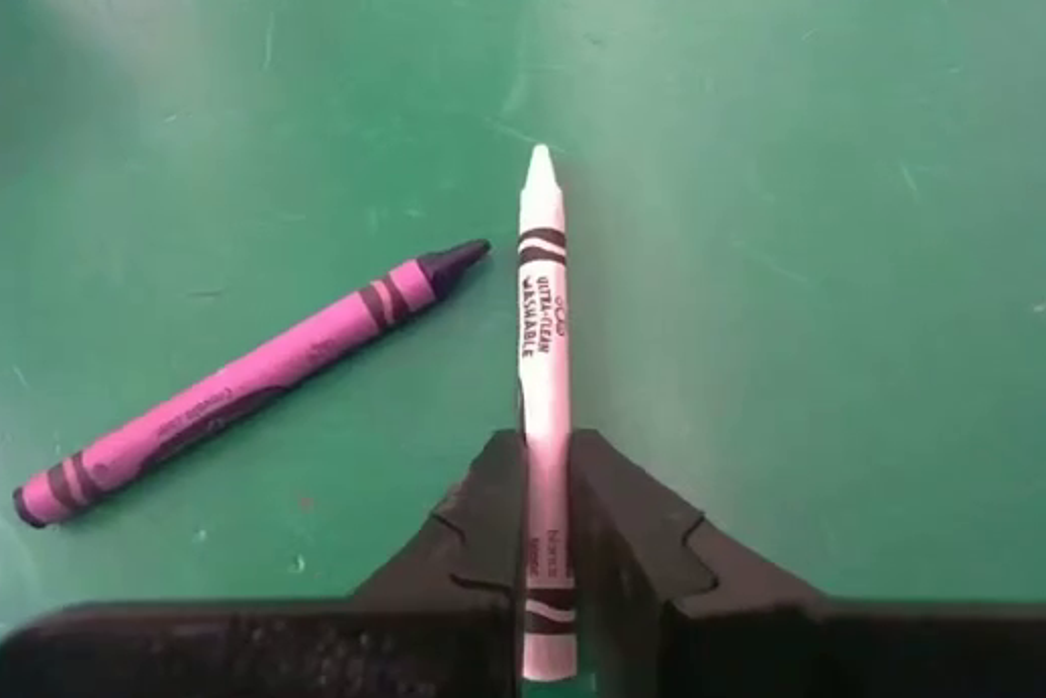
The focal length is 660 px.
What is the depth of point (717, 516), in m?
0.10
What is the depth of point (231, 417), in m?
0.11
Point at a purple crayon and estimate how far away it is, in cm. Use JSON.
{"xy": [241, 385], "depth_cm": 11.0}
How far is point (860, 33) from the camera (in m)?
0.13
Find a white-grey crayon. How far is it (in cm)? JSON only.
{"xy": [541, 326], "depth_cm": 10.8}
